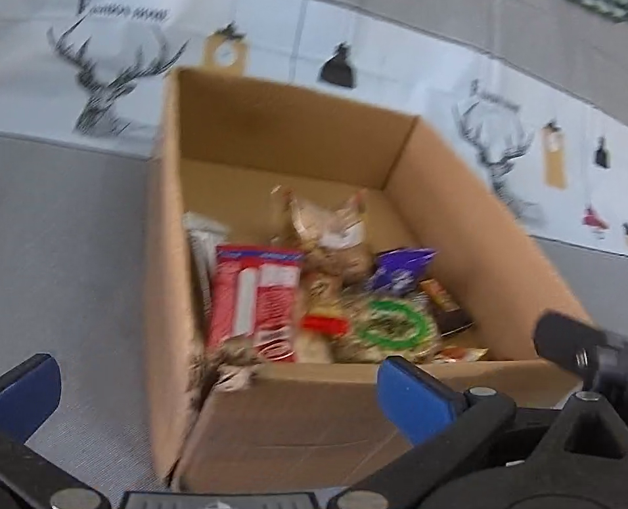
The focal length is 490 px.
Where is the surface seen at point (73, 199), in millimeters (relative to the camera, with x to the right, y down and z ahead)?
(-227, -53, 424)

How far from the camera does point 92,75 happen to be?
560 mm

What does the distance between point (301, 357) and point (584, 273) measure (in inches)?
22.93

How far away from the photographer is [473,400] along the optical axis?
10.1 centimetres

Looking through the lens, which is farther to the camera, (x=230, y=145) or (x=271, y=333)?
(x=230, y=145)

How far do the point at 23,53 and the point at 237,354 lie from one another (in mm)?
563

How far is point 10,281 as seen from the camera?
321mm

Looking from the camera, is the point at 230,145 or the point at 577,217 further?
the point at 577,217

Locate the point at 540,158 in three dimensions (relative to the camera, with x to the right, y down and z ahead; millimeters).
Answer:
(424, -170, 824)

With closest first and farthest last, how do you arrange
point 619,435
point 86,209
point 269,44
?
point 619,435 → point 86,209 → point 269,44

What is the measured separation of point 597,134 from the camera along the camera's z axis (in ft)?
2.920

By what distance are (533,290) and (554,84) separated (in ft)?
2.119

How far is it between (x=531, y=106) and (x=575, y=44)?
0.671 ft

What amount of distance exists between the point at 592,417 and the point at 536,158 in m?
0.838

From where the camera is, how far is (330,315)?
32.4 cm

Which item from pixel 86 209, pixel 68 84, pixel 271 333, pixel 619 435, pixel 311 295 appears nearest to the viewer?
pixel 619 435

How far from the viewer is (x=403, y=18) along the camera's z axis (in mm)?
693

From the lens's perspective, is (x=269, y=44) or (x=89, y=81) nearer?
(x=89, y=81)

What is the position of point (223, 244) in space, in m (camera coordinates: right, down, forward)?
(-0.069, -0.008, 0.373)

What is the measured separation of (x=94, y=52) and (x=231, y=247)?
1.263 ft

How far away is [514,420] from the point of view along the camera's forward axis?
9.3 cm

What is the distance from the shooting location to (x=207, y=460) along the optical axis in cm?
21.6

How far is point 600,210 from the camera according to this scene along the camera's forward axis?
2.860 ft
